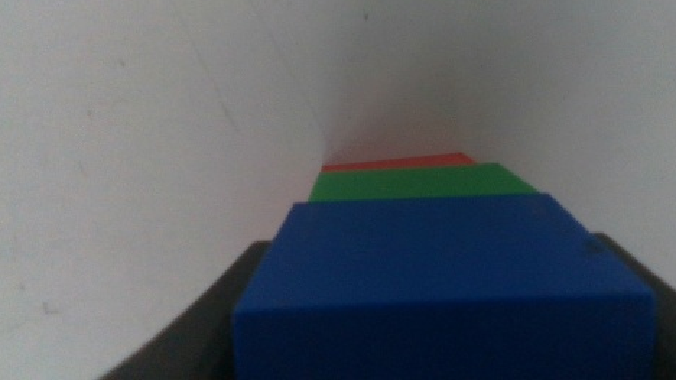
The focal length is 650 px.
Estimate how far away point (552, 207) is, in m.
0.18
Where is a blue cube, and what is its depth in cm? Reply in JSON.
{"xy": [454, 288], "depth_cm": 10.6}
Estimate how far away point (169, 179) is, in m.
0.22
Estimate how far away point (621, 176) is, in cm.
23.6
